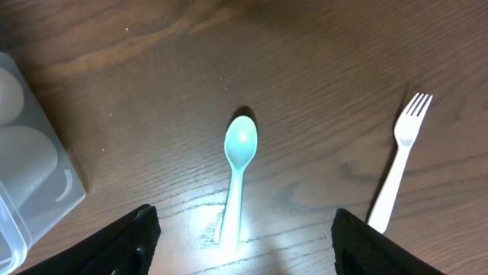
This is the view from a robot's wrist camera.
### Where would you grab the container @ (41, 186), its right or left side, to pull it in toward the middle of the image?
right

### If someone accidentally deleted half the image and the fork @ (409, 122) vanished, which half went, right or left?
right

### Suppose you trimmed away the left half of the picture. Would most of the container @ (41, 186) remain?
no

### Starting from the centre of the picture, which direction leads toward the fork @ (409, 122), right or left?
right

